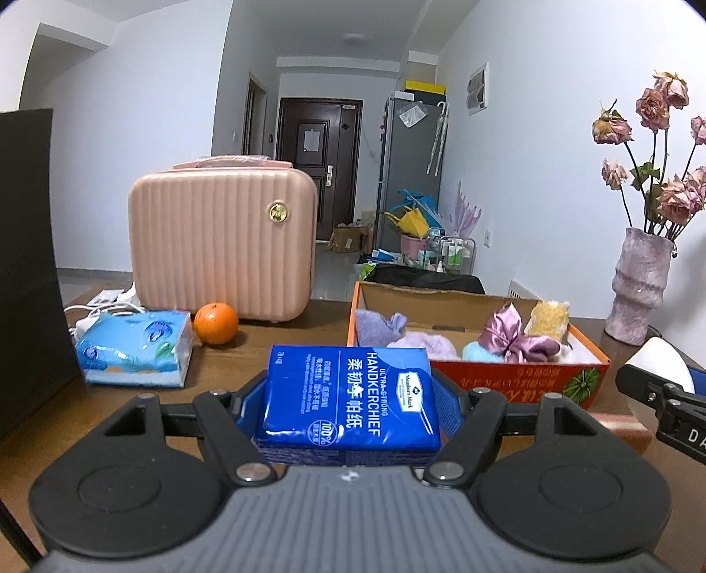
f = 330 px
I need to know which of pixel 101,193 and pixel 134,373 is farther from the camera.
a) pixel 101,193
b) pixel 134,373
a

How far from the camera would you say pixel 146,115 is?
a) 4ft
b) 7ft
b

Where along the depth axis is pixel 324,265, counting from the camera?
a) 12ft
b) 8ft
a

